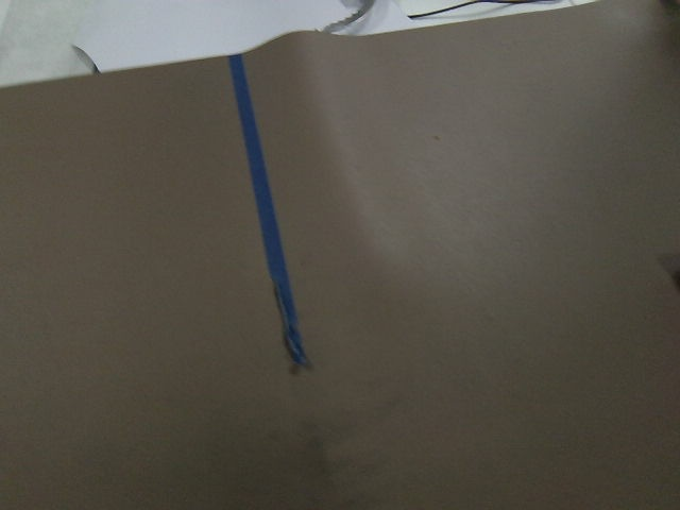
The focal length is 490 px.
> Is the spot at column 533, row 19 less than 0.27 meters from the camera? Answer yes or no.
No.
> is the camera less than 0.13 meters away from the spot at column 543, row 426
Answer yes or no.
No.
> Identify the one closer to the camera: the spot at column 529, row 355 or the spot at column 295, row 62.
The spot at column 529, row 355.
